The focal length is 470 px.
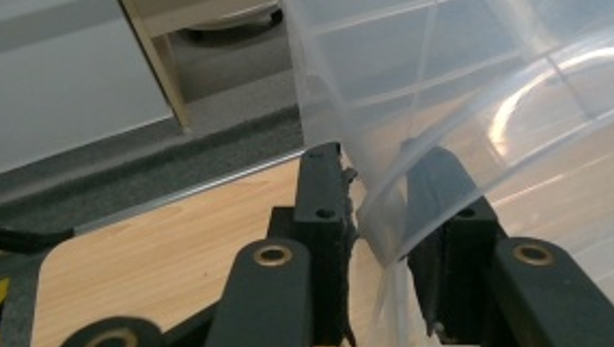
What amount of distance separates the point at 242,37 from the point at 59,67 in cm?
77.9

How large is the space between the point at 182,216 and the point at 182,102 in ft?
3.843

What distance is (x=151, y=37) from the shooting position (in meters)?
1.322

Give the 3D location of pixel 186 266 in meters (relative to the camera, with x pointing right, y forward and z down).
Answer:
(-0.102, 0.403, 0.078)

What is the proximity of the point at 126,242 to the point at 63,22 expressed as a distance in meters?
0.996

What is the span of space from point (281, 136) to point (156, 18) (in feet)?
1.594

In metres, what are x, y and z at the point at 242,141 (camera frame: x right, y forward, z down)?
(-0.199, 1.460, -0.101)

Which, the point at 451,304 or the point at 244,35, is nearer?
the point at 451,304

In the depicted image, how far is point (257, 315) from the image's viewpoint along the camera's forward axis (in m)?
0.061

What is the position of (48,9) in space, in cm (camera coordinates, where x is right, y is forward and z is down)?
(-64.2, 116.7, -40.8)

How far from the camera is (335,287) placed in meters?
0.081

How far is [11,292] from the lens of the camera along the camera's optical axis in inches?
46.79

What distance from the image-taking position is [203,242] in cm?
41.8

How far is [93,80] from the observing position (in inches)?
52.05

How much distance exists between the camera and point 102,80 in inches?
52.34

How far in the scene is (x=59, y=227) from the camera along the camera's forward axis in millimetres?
1335

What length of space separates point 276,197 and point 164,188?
1.010 meters

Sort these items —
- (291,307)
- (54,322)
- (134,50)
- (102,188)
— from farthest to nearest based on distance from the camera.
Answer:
1. (102,188)
2. (134,50)
3. (54,322)
4. (291,307)

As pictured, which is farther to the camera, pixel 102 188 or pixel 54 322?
pixel 102 188

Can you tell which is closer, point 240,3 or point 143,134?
point 240,3

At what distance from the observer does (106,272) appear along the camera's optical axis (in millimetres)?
413

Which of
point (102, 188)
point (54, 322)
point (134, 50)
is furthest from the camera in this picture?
point (102, 188)

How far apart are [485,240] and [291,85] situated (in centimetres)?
155.6
